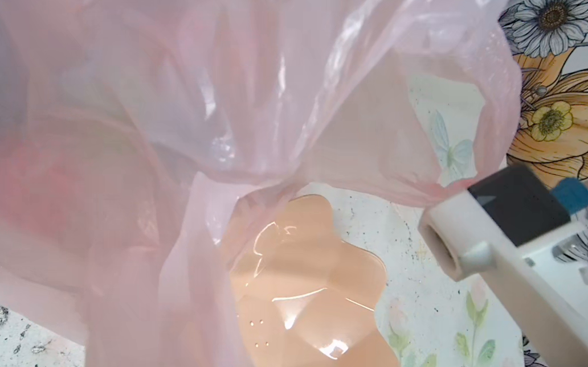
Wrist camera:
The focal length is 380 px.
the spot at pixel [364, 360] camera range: 380 millimetres.
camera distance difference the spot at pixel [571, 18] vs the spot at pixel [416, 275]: 228 millimetres.
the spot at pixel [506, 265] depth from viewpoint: 168 millimetres.
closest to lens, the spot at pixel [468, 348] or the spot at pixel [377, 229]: The spot at pixel [377, 229].
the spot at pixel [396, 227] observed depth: 523 millimetres.
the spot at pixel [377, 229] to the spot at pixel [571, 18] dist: 533 millimetres.
